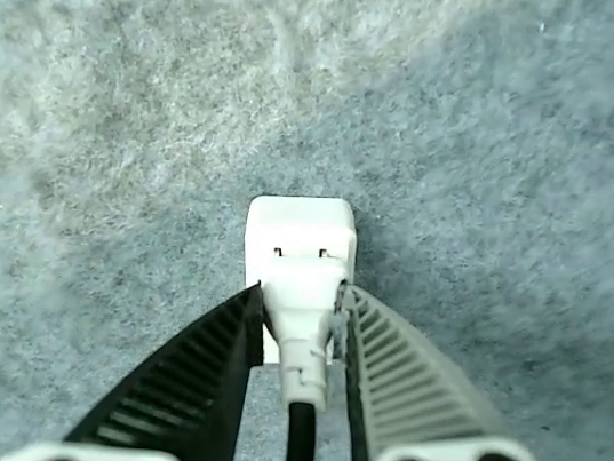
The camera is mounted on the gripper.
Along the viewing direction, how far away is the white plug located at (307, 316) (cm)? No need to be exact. About 13 cm
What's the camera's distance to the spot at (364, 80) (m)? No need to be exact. About 0.12 m
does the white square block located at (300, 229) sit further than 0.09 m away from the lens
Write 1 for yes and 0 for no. 1
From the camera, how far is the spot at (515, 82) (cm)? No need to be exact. About 12 cm
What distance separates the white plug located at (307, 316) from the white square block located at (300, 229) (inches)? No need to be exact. About 1 in
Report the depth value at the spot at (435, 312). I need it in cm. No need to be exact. About 16 cm
